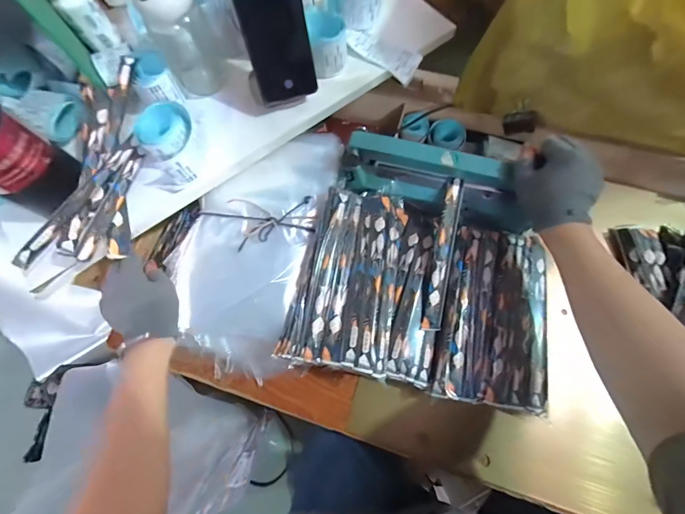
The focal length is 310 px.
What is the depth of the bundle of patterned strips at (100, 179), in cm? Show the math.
Endpoints: (133, 57), (37, 296)
Actual size ≈ 31.9 cm
Size in the image = sqrt((133 - 37)^2 + (296 - 57)^2) = 258 px
Distance from the camera = focal length * actual size / size in the image = 310 * 31.9 / 258 = 38.3 cm
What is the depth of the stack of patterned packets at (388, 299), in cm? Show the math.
Endpoints: (299, 273), (546, 330)
Actual size ≈ 34.7 cm
Size in the image = sqrt((546 - 299)^2 + (330 - 273)^2) = 253 px
Distance from the camera = focal length * actual size / size in the image = 310 * 34.7 / 253 = 42.5 cm
